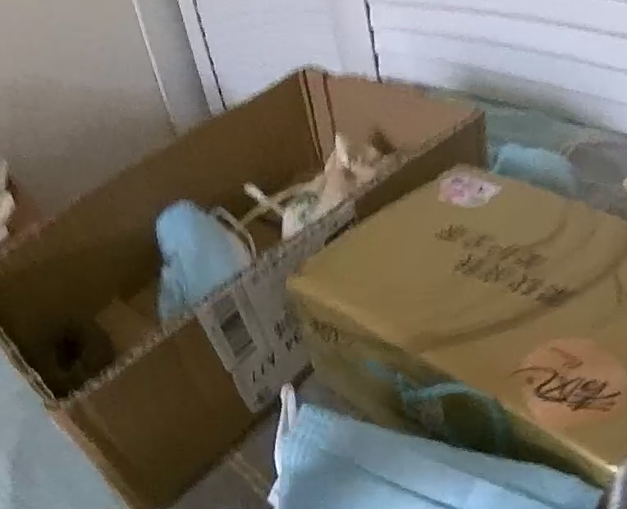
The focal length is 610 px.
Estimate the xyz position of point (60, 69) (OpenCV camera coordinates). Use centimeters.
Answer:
(-38.8, -28.9, 84.2)

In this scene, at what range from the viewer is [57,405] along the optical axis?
176mm

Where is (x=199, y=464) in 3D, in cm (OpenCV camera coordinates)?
(-4.6, 7.8, 22.2)

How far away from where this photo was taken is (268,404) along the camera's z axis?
24.0 cm

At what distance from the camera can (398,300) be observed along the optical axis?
0.189 metres

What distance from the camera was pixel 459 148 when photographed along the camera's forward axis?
27.0 cm

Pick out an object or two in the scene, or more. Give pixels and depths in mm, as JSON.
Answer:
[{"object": "gold tissue box", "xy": [528, 307], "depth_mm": 171}]

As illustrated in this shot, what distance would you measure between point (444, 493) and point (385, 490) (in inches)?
0.60

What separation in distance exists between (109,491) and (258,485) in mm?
70

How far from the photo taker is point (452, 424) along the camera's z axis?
0.540ft

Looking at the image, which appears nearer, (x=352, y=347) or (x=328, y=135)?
(x=352, y=347)

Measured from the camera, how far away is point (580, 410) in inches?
5.46

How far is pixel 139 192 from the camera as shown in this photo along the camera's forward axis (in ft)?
1.043

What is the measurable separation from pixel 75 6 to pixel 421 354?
863 millimetres

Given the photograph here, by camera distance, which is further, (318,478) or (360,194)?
(360,194)

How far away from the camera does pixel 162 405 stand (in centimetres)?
20.1

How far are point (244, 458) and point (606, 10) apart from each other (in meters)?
0.338

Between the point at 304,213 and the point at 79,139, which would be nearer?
the point at 304,213
